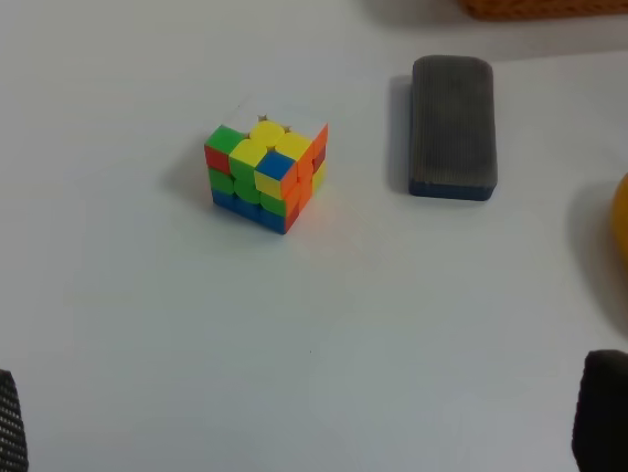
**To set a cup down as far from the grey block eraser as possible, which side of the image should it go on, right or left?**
left

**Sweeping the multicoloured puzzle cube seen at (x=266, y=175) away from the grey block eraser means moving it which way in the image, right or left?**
left

